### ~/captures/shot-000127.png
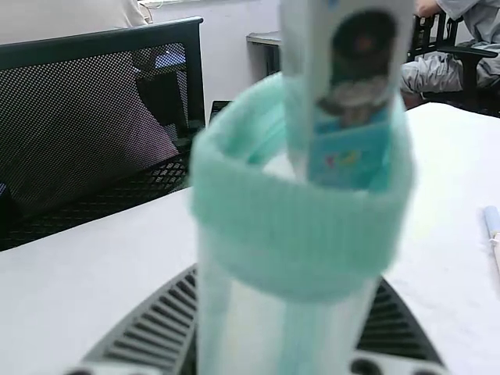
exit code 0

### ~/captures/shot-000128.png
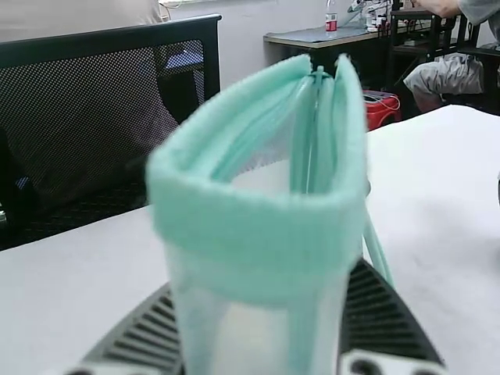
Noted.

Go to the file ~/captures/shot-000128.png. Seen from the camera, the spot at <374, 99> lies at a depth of 183 cm.
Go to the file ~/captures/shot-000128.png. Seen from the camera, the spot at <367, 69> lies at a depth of 240 cm.
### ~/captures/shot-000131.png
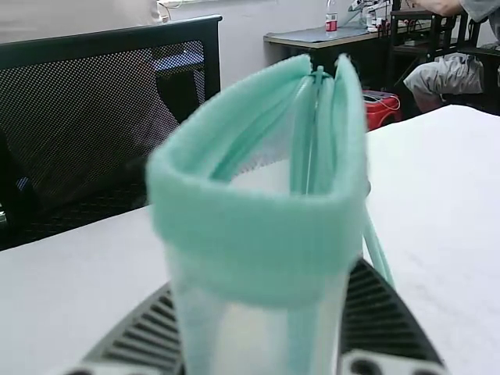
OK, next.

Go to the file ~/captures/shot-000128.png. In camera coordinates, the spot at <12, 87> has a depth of 48 cm.
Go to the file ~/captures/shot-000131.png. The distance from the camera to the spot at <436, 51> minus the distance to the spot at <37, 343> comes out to 165 cm.
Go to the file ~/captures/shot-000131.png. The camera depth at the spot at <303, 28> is 244 cm.
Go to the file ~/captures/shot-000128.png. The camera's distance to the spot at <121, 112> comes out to 59 cm.
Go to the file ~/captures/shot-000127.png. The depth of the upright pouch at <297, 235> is 6 cm.
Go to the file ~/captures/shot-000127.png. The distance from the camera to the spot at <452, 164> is 49 cm.
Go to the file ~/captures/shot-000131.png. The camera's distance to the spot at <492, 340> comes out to 26 cm.
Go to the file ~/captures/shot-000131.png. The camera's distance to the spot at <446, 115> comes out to 66 cm.
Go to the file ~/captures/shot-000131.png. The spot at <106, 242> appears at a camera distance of 40 cm.
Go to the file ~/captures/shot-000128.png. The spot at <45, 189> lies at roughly 61 cm from the camera.
